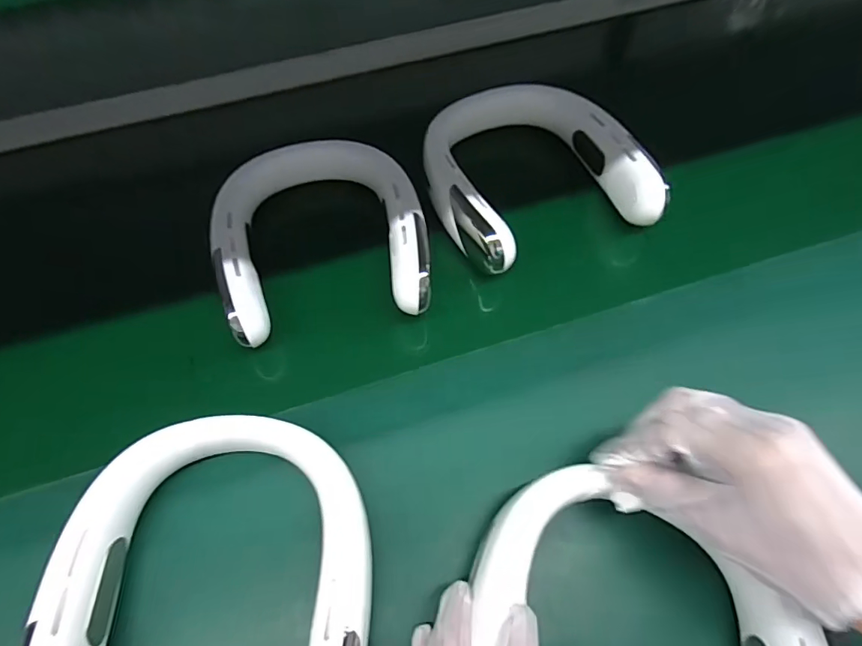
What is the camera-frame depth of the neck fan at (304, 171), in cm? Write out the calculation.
Edges: (209, 246), (429, 246)
True span parallel to the image plane ≈ 19.7 cm
Span in the image = 429 - 209 = 220 px
Focal length ≈ 480 px
Distance = focal length × true span / span in the image = 480 × 19.7 / 220 = 43.0 cm
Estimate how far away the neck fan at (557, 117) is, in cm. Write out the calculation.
Edges: (433, 207), (638, 142)
True span parallel to the image plane ≈ 20.7 cm
Span in the image = √((638 - 433)² + (207 - 142)²) = 215 px
Distance = focal length × true span / span in the image = 480 × 20.7 / 215 = 46.2 cm
